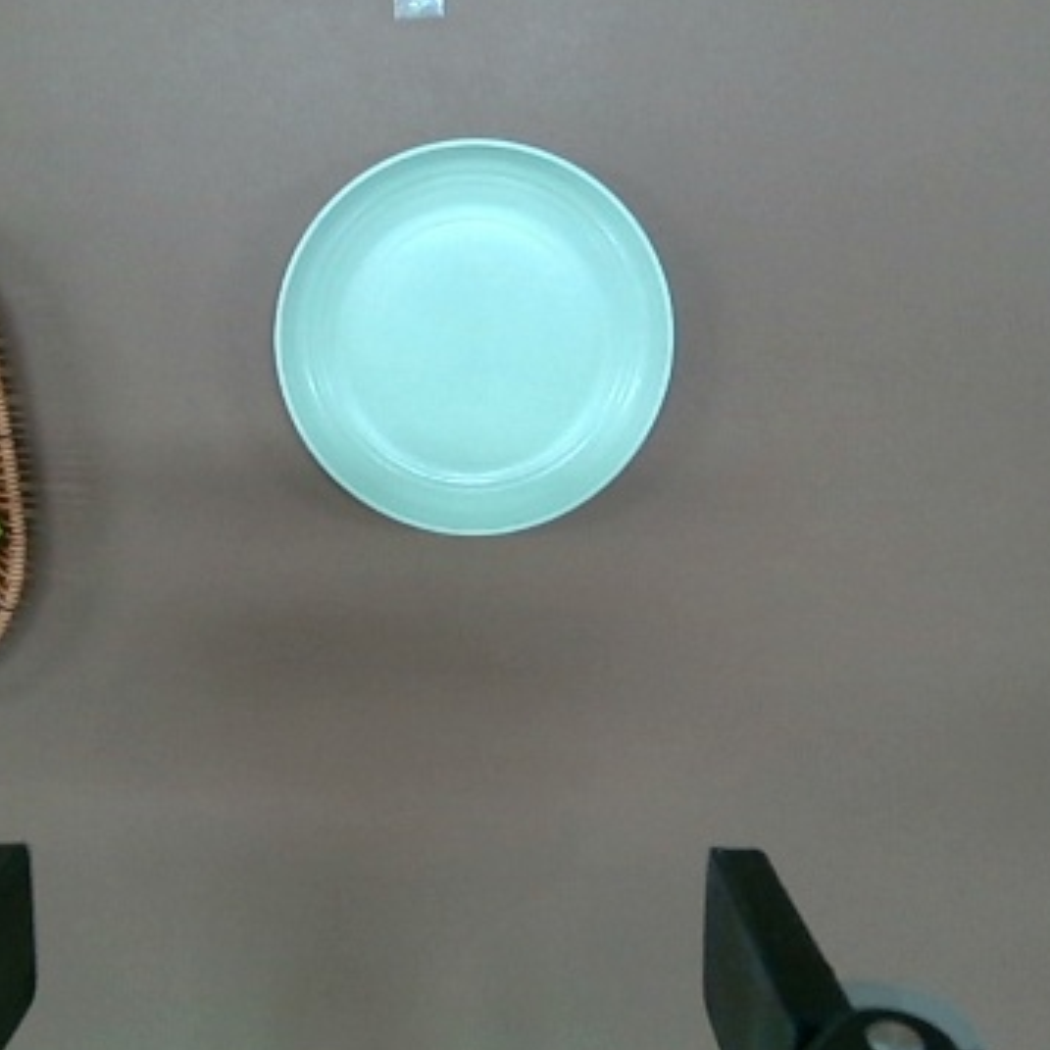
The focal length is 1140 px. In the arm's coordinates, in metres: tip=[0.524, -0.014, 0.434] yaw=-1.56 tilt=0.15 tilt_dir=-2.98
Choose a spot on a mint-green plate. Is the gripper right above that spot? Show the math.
Mint-green plate: pixel (472, 339)
Spot straight below the gripper: (404, 369)
Gap right in the picture ≈ 0.035 m
Gap up in the picture ≈ 0.014 m
Picture right, in the arm's axes = (cos(yaw), sin(yaw)) = (cos(-1.56), sin(-1.56)) = (0.011, -1.000)
Picture up, in the arm's axes = (-sin(yaw), cos(yaw)) = (1.000, 0.011)
Move = gap right · picture right + gap up · picture up = 0.035 · (0.011, -1.000) + 0.014 · (1.000, 0.011) = (0.014, -0.035) m
Target = tip + move = (0.524, -0.014) + (0.014, -0.035) = (0.538, -0.049) m
Length of the move = √(0.014² + (-0.035)²) = 0.038 m
Lined up (within 0.02 m)? 0.038 ≥ 0.02, so no
